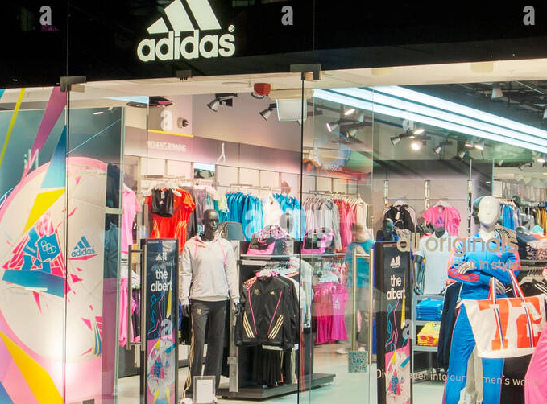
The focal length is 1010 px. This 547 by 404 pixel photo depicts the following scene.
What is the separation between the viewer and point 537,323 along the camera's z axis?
5.52 m

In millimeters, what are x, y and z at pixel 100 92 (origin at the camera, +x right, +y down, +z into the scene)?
(-1177, -744, 6936)

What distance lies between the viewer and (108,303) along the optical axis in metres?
7.02

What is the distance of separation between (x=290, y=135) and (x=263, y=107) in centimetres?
93

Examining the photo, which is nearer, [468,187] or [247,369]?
[468,187]

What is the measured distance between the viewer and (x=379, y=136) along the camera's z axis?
611 centimetres

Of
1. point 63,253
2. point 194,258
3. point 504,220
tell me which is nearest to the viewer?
point 504,220

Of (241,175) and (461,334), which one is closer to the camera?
(461,334)

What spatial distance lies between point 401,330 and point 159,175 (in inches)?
181

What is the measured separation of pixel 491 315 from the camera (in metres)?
5.61

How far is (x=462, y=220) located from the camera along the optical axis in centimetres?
574

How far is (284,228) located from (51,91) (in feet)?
11.5

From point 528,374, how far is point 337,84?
204 cm

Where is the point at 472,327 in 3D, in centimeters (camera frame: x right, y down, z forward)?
(112, 71, 565)

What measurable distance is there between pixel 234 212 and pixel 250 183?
142cm

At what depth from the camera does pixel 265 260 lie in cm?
921

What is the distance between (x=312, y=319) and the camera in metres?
6.04

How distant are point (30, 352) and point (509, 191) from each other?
11.2 ft

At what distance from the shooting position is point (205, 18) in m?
6.46

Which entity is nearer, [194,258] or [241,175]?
[194,258]

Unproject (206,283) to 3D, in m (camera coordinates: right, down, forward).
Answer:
(-0.57, 0.70, 8.58)

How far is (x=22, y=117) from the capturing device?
7.00 metres

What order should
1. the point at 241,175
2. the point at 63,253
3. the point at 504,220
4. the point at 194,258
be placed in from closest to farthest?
the point at 504,220 < the point at 63,253 < the point at 194,258 < the point at 241,175
